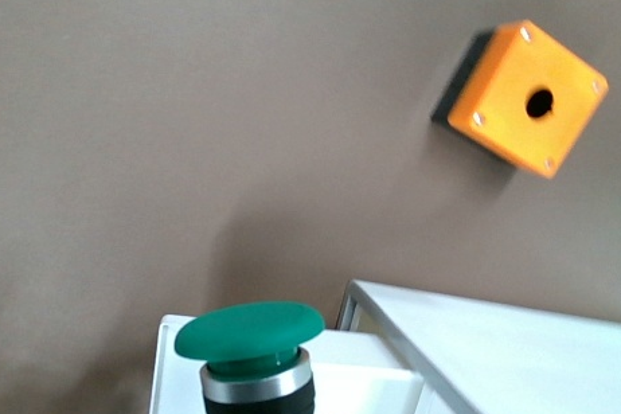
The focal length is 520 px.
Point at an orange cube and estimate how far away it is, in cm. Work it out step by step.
Position in the image: (523, 97)
Edge pixels: (460, 59), (581, 134)
Size in pixels = √((581 - 460)² + (134 - 59)²) = 142 px
Physical size ≈ 10.2 cm
Depth = focal length · physical size / size in pixels = 520 · 10.2 / 142 = 37.4 cm
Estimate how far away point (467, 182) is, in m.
0.421
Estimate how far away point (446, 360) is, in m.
0.291
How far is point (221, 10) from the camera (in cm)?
34.1
